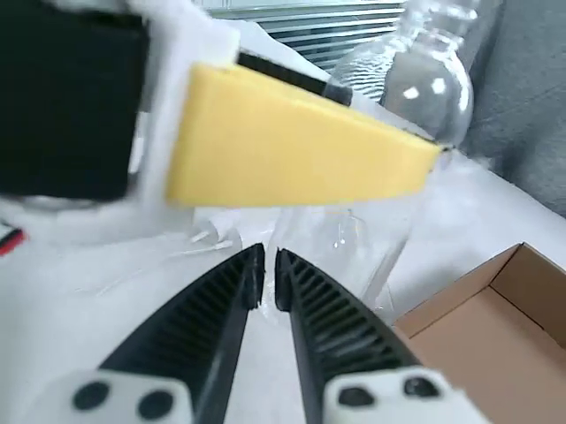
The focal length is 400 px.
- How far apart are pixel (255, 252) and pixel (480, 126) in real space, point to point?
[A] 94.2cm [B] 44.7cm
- B
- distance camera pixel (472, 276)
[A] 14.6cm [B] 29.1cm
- B
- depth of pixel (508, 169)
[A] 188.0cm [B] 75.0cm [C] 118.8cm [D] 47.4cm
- D
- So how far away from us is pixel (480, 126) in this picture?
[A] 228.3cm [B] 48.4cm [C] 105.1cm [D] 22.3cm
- B
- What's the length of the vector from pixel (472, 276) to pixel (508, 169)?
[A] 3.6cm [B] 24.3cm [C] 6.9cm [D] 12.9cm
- B
